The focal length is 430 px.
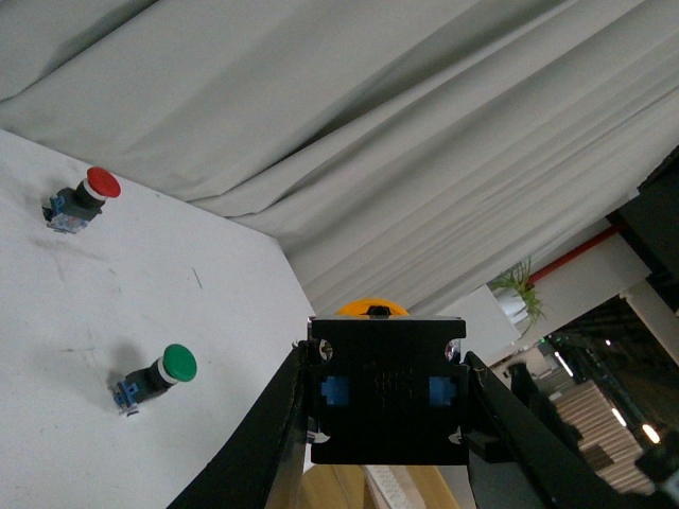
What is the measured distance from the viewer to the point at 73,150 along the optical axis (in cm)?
53.1

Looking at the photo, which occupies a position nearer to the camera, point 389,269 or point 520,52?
point 520,52

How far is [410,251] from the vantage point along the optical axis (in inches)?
47.64

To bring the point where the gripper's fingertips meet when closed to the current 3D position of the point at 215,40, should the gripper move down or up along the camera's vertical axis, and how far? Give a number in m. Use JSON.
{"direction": "up", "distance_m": 0.265}

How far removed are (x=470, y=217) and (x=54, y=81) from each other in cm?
101.7

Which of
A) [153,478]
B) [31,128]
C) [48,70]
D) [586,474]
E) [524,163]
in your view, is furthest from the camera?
[524,163]

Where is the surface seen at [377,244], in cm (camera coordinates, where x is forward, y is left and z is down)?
(110.6, -9.5, -4.2)

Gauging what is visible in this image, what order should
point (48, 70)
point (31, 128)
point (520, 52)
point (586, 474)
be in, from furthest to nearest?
point (520, 52)
point (31, 128)
point (48, 70)
point (586, 474)

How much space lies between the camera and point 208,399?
507 millimetres

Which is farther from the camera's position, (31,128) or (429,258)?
(429,258)

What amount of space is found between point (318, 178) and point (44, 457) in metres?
0.628

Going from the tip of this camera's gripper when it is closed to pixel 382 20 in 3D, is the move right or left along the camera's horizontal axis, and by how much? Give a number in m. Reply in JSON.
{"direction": "right", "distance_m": 0.046}

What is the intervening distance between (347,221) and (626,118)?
83.6 centimetres

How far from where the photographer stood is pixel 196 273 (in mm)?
643

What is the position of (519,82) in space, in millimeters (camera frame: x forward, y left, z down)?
(832, -354, -353)

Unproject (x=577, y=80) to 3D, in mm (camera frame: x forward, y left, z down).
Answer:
(845, -478, -364)

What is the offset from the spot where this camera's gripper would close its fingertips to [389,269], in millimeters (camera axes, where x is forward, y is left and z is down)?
(1138, -135, 6)

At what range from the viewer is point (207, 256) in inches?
27.55

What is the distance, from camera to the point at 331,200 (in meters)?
0.904

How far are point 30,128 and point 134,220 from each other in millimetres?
155

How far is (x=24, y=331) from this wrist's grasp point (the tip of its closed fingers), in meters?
0.382

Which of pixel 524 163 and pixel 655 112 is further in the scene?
pixel 655 112

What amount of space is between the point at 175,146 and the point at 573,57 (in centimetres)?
77.7

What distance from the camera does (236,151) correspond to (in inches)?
25.79

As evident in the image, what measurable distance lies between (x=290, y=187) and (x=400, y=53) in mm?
321

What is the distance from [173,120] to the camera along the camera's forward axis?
0.544 meters

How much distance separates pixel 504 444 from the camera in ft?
0.234
